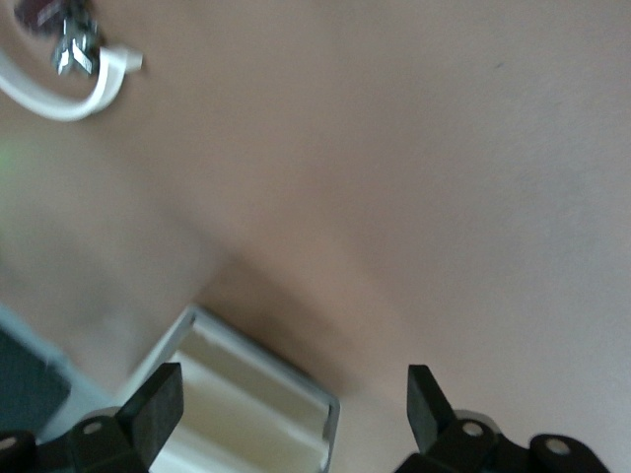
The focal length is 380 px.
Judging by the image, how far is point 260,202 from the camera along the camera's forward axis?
0.411 metres

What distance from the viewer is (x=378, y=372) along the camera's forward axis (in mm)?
539

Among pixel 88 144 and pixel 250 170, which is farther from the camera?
pixel 88 144

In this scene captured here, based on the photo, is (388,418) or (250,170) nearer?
(250,170)

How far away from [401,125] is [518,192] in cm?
11.9

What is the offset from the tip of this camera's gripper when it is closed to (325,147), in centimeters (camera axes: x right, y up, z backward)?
(1.7, 14.9, -19.0)

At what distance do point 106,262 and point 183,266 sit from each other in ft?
0.421

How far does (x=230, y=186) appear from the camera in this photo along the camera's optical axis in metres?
0.408

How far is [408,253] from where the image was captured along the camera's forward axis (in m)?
0.403

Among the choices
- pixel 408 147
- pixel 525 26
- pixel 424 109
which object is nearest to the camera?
pixel 525 26

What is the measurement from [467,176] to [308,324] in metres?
0.284

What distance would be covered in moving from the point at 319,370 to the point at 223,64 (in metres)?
0.429

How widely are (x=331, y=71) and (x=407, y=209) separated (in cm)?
14.5

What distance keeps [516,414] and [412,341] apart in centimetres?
19.2

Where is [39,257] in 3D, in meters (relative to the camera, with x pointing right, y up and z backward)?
(-0.421, -0.026, -0.572)

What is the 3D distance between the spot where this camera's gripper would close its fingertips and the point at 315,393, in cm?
45.8

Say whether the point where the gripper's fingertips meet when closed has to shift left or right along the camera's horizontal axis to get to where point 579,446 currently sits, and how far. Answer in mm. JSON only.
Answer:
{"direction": "right", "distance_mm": 76}

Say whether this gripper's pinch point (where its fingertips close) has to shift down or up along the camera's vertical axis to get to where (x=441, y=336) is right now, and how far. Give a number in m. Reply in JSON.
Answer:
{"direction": "down", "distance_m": 0.054}

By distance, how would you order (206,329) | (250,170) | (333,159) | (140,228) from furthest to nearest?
(206,329) > (140,228) > (250,170) > (333,159)

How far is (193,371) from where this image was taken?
476 mm

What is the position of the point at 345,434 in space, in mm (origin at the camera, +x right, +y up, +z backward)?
(47, -338, -663)

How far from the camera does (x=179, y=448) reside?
0.440m

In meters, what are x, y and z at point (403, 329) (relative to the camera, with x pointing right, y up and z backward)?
(0.105, -0.110, -0.473)

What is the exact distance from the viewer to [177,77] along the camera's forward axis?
34.9 centimetres

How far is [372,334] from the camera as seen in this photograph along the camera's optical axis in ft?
1.616

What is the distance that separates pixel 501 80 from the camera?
0.942ft

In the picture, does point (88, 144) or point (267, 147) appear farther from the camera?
point (88, 144)
